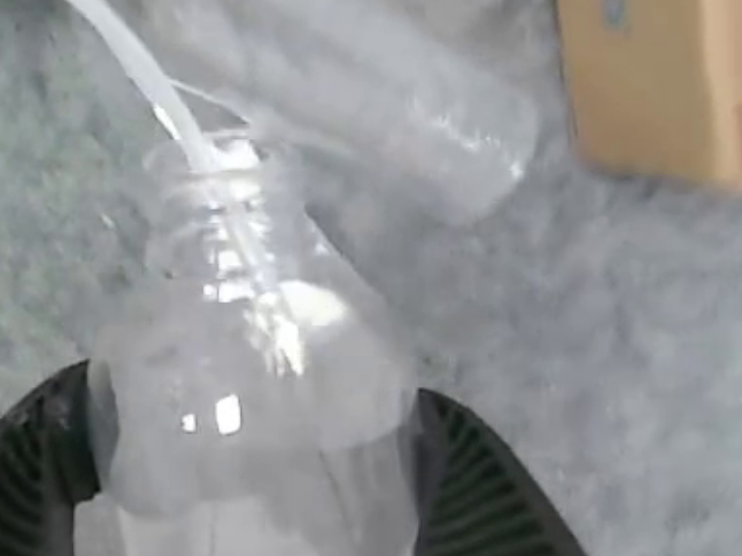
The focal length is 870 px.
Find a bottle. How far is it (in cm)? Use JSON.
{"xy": [252, 417], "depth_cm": 11.9}
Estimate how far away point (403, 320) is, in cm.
23.3
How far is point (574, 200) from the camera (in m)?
0.24
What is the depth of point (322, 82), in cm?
21.7
